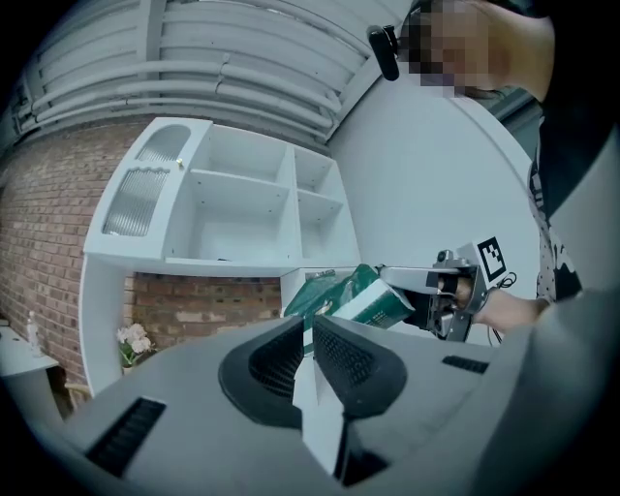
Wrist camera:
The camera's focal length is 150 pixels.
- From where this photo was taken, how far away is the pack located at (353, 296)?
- Maybe 0.161 metres.
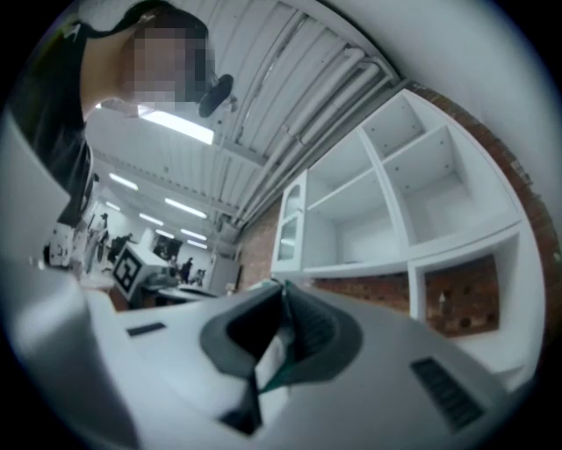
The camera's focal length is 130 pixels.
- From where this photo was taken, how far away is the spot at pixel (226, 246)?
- Maybe 3.423 metres.
